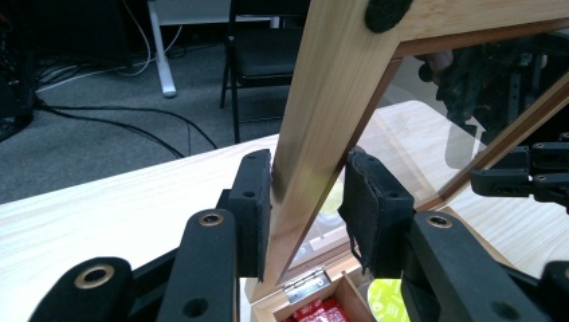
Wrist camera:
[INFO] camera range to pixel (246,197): 0.076 meters
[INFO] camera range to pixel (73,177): 1.144 meters
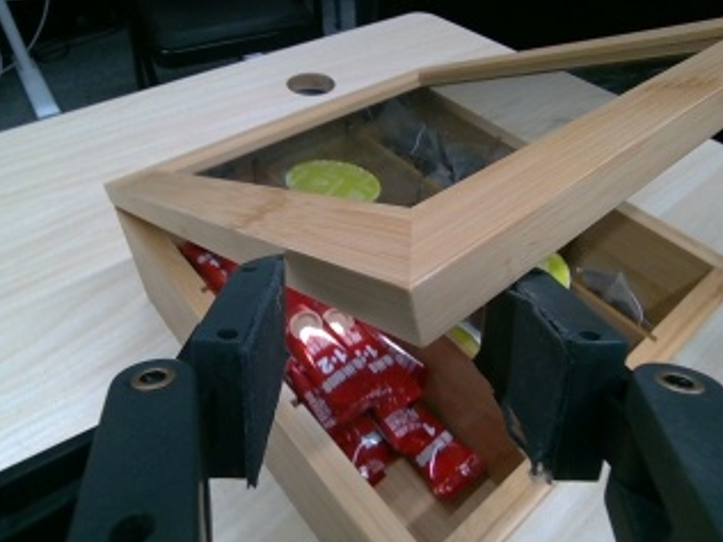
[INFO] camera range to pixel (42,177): 0.381 meters
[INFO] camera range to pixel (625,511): 0.067 meters
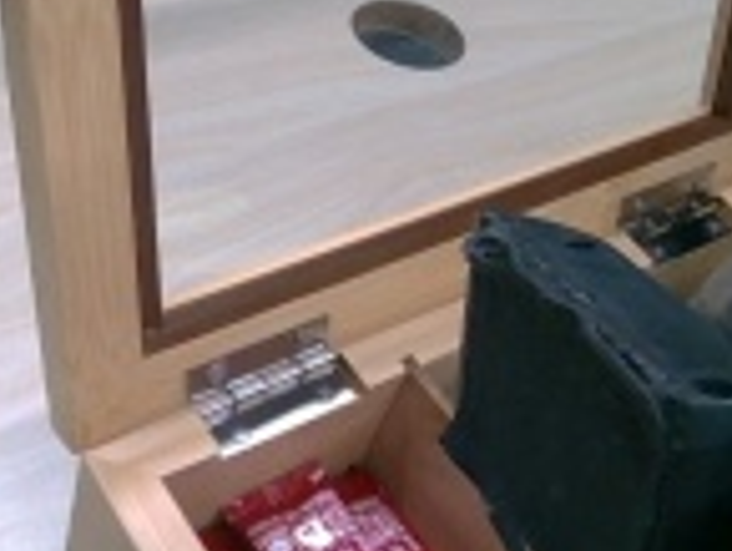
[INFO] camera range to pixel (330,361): 0.254 meters
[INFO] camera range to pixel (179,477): 0.226 meters
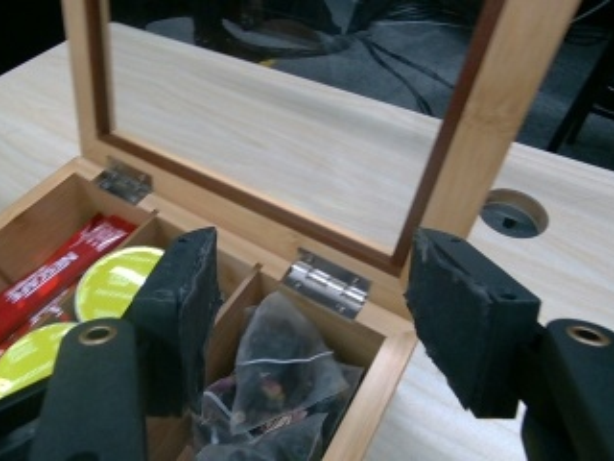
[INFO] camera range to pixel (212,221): 0.222 meters
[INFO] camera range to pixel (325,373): 0.183 meters
